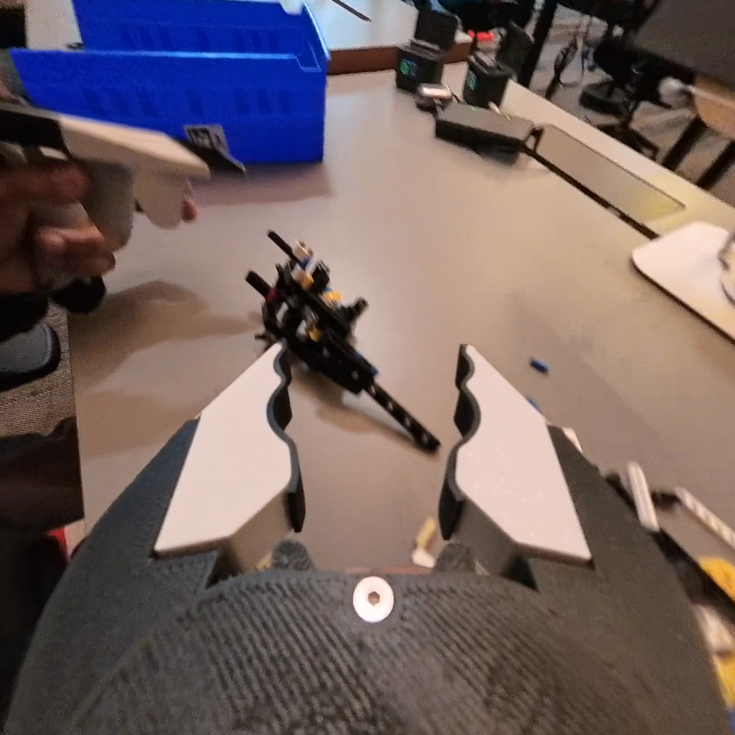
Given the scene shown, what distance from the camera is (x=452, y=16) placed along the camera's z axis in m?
0.516

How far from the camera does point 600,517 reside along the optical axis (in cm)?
6.4

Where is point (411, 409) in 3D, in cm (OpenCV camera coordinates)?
(3.3, 3.2, 24.4)

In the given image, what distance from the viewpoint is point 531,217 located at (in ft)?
1.282

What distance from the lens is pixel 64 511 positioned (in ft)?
0.830

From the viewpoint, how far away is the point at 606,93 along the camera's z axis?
7.499 ft

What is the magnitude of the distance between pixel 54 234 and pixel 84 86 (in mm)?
235

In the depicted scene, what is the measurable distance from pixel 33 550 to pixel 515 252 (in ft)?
1.533

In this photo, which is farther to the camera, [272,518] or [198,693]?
[272,518]

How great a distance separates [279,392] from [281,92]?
0.401 metres

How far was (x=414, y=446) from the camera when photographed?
228 millimetres

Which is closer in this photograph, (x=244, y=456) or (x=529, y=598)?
(x=529, y=598)

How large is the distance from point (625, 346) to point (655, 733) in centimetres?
32.7

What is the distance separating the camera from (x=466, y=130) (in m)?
0.462

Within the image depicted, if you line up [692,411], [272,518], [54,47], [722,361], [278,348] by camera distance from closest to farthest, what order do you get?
[272,518], [278,348], [692,411], [722,361], [54,47]

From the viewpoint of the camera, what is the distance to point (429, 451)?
0.227m

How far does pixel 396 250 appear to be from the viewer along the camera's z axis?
34.4 cm

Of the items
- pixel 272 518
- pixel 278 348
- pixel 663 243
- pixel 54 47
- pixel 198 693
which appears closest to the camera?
pixel 198 693

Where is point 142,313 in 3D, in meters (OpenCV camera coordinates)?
(-0.187, -0.044, 0.279)

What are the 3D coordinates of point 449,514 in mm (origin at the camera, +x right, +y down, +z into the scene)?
(19, 34, 76)

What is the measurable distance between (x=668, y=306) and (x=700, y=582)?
0.855ft

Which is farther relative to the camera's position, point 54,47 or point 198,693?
point 54,47

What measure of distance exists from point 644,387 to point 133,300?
1.431ft
